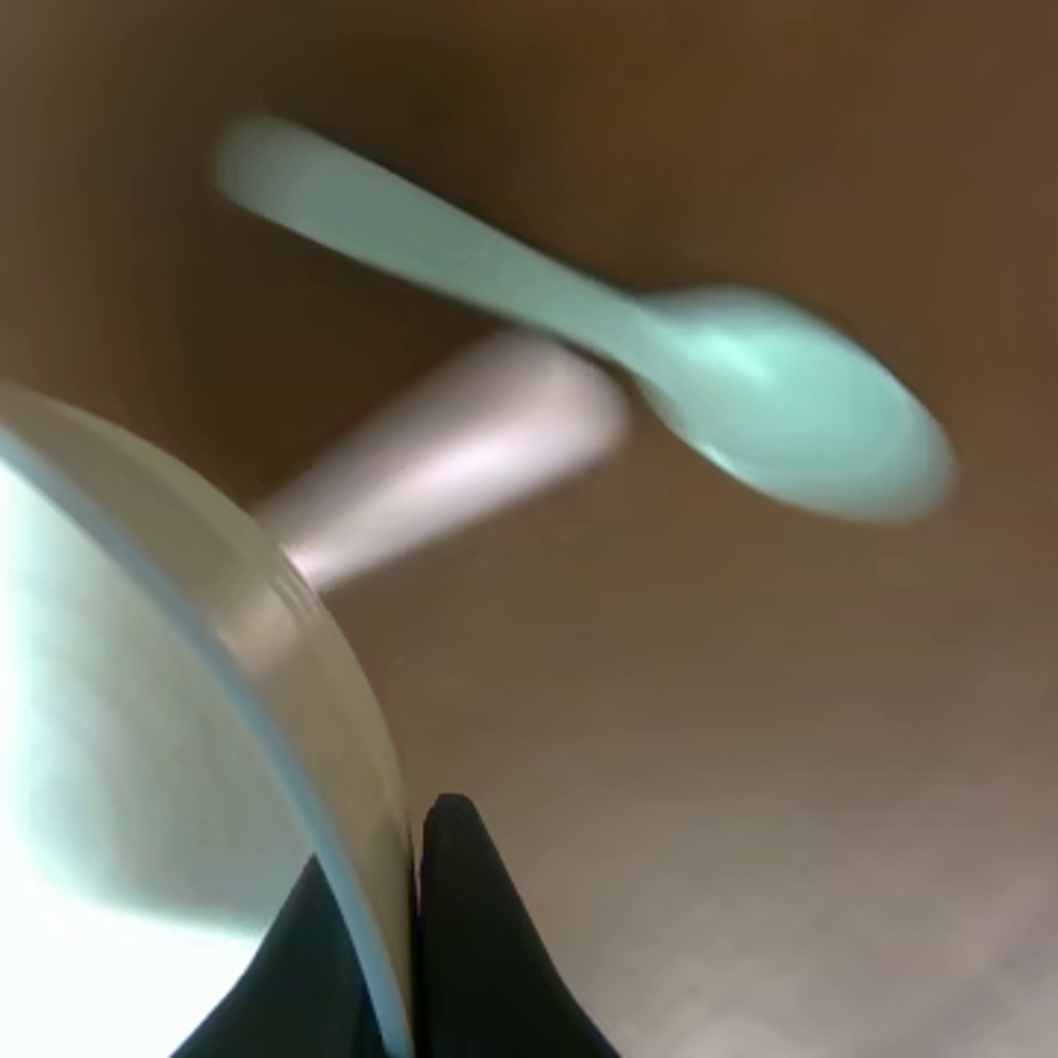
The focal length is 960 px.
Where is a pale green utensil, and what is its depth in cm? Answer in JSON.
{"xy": [789, 407], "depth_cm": 19.9}
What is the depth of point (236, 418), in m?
0.240
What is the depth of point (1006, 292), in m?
0.186
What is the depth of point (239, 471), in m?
0.240
